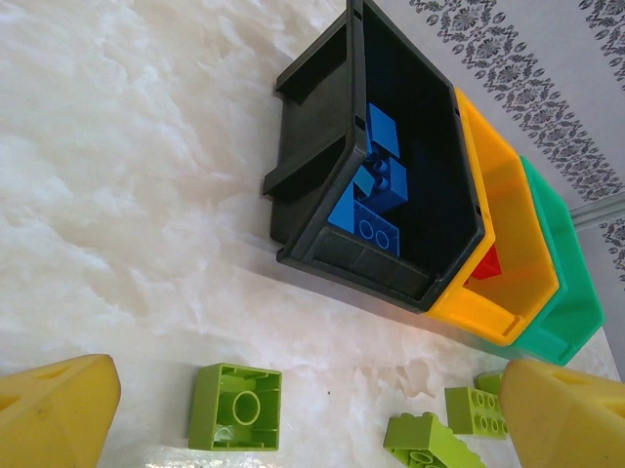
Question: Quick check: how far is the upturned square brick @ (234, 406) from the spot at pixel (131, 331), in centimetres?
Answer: 5.3 centimetres

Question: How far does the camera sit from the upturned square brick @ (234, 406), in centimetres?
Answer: 15.4 centimetres

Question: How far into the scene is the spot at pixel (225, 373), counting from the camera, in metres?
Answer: 0.161 metres

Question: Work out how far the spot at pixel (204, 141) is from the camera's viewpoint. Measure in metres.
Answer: 0.220 metres

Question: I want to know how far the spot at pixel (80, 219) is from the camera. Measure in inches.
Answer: 6.3 inches

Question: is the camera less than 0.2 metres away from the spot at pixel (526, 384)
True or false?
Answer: true

